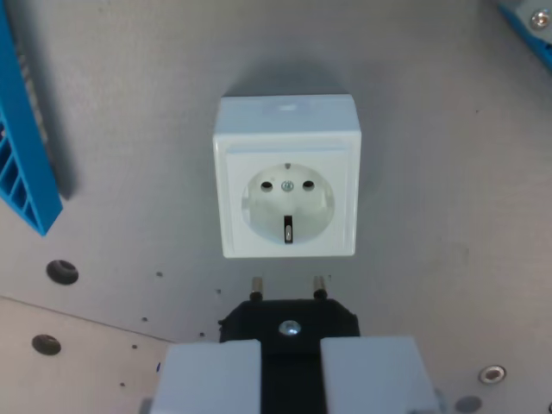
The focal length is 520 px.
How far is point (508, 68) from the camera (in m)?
0.242
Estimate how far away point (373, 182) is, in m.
0.272
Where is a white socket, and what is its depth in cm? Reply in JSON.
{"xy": [288, 150], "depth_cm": 21.3}
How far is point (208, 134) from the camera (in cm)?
26.0
